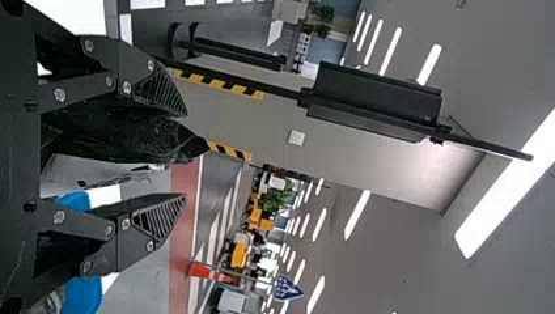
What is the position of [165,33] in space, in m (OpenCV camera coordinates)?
(-0.898, -0.977, 2.247)

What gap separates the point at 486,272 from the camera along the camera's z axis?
2.011 metres

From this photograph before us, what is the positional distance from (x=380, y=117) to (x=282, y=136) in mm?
1104

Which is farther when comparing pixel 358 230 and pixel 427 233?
pixel 358 230

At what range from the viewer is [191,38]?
8.557 ft

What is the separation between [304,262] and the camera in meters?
8.369

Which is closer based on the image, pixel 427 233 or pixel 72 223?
pixel 72 223

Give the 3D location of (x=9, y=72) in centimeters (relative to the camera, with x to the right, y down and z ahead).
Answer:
(-9.5, -3.0, 10.0)

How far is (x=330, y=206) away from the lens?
285.89 inches

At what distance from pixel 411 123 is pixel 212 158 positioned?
11.264ft

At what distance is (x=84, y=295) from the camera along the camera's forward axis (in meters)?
0.545

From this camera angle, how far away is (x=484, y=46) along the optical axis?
9.065 feet

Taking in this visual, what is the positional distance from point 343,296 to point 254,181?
211.28 inches

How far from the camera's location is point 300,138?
2530 mm

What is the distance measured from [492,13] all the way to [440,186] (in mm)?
1838

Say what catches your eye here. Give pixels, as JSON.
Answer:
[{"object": "packet", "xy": [123, 136]}]

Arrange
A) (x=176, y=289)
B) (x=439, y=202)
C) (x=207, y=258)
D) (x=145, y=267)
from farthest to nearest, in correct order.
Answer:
(x=207, y=258) → (x=176, y=289) → (x=145, y=267) → (x=439, y=202)

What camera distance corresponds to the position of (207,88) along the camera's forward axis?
95.75 inches
